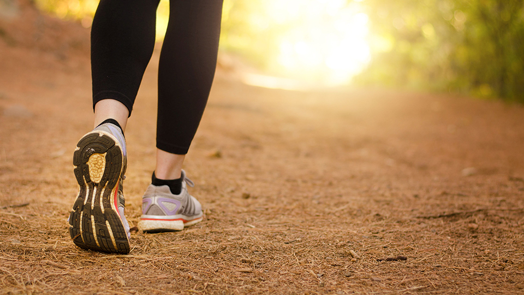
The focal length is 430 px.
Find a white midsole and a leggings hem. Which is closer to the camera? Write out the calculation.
White midsole: pixel (166, 223), depth ≈ 93.7 cm
Leggings hem: pixel (114, 97), depth ≈ 81.5 cm
Depths: 81.5 < 93.7
Closer: leggings hem
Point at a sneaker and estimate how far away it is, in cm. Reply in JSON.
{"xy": [100, 192], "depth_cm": 77.5}
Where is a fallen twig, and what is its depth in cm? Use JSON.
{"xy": [393, 259], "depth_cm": 83.6}
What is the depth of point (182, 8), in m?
0.90
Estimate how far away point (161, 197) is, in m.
0.95
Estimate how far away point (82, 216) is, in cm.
77.0
